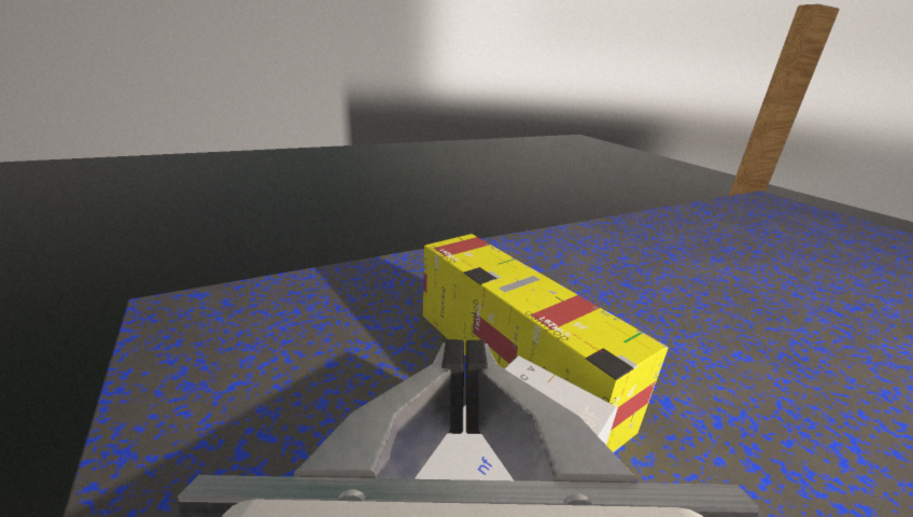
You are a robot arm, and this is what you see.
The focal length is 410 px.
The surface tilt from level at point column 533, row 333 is 90°.
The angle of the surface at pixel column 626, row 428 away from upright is 0°.
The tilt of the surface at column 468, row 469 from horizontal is 0°.
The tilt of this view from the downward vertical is 63°.
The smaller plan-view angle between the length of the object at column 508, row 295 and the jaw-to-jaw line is 53°.
